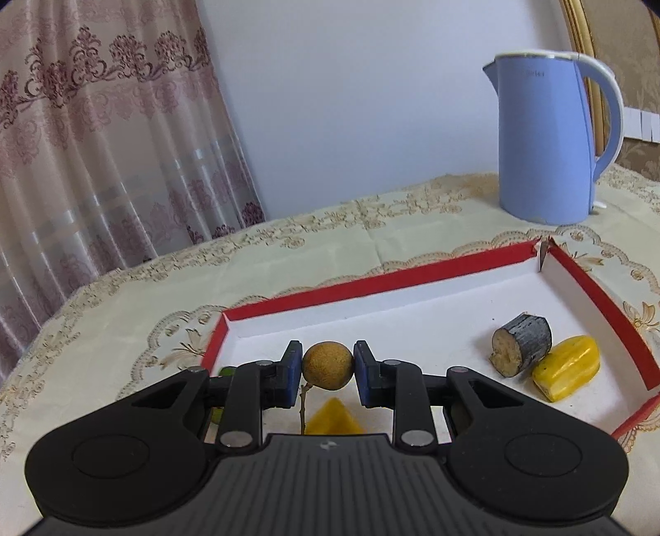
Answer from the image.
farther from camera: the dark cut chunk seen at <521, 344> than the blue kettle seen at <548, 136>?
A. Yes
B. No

B

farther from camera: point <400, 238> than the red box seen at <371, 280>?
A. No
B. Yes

B

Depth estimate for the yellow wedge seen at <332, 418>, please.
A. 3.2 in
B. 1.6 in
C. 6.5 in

C

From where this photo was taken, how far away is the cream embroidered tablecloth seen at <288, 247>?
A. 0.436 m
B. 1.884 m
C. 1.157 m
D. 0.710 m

A

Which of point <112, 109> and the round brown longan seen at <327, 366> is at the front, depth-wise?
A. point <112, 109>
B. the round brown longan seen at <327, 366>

B

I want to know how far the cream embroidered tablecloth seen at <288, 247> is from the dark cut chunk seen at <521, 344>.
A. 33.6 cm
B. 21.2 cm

A

